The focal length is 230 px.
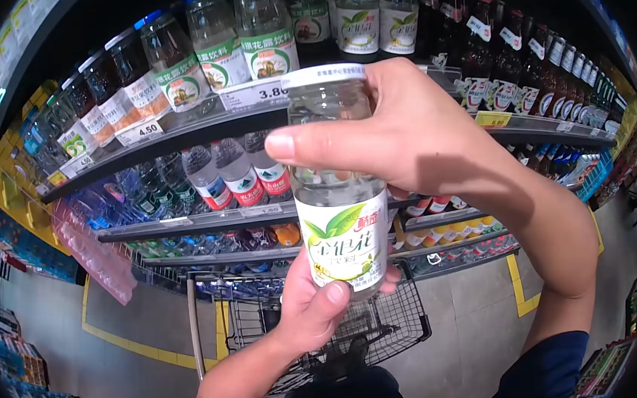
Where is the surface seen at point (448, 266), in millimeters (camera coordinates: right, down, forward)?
(820, 414, 1253)

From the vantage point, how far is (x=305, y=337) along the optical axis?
0.560 ft

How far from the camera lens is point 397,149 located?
0.098 metres

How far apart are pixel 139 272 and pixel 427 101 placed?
111.6cm

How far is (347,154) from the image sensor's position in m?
0.101

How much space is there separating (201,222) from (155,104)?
13.29 inches

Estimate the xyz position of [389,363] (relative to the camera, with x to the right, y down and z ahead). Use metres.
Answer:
(0.465, 1.037, 1.155)

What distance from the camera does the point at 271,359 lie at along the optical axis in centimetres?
20.2

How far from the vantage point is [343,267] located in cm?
14.6

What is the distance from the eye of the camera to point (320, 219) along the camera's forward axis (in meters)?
0.135

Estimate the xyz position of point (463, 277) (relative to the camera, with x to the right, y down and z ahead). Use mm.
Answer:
(1064, 563, 1385)

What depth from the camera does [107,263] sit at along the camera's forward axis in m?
0.572

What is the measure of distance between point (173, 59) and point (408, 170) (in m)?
0.280

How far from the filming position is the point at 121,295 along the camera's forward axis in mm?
628

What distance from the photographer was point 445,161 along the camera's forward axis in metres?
0.096
